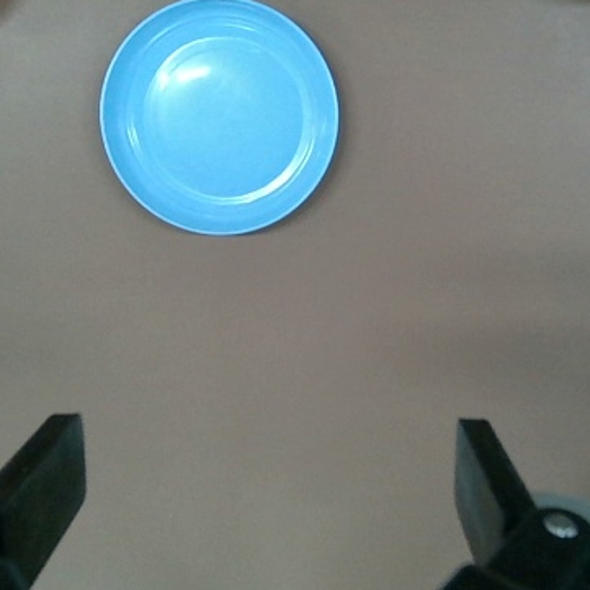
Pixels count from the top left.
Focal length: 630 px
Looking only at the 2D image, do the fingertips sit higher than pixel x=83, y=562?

yes

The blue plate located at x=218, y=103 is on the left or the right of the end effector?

left

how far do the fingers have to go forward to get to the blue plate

about 39.2 cm

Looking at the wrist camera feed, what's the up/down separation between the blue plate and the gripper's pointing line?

up 10.0 cm

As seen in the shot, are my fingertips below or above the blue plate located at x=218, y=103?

below

